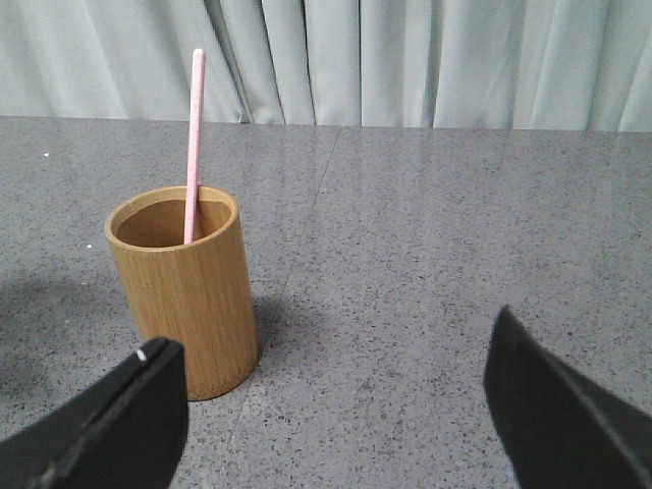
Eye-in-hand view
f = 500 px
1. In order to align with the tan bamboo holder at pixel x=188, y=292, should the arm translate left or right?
left
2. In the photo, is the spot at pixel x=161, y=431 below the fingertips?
yes
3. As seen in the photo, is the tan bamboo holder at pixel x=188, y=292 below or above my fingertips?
above
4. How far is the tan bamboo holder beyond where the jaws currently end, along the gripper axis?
174 millimeters
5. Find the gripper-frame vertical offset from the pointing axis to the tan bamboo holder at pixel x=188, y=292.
70 millimeters down
